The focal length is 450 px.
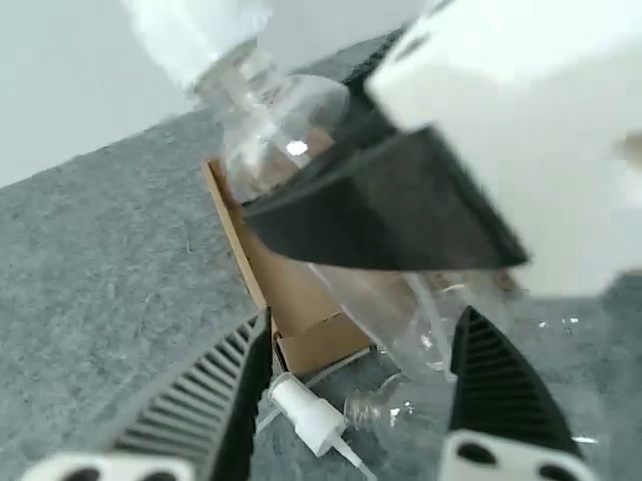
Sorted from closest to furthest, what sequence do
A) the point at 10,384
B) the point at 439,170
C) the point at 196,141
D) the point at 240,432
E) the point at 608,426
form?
1. the point at 439,170
2. the point at 240,432
3. the point at 608,426
4. the point at 10,384
5. the point at 196,141

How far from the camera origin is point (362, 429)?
22.8cm

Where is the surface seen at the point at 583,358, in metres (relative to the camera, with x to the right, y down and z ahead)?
(0.135, 0.058, 0.233)

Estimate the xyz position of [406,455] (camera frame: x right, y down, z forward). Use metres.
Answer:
(0.041, 0.100, 0.217)

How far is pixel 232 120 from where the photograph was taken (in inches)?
4.37

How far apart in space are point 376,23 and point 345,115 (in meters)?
0.544

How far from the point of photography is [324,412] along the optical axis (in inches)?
8.86

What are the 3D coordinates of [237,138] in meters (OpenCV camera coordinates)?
(-0.021, -0.026, 0.112)

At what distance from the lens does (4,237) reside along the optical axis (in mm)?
430

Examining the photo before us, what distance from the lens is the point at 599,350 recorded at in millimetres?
233

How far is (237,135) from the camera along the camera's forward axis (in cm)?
11.2

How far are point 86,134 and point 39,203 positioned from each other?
0.107m

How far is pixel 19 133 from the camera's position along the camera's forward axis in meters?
0.483

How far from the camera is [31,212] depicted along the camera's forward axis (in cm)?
44.7

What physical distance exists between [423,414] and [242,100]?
182mm

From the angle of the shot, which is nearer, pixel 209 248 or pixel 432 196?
pixel 432 196

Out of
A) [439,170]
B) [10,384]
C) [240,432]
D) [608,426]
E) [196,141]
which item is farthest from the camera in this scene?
[196,141]

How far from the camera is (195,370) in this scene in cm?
9.8

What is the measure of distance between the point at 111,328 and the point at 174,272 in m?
0.061

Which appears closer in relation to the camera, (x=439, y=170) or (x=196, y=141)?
(x=439, y=170)

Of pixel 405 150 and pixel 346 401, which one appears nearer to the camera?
pixel 405 150

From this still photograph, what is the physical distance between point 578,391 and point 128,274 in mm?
324

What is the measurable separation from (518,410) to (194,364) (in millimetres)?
66
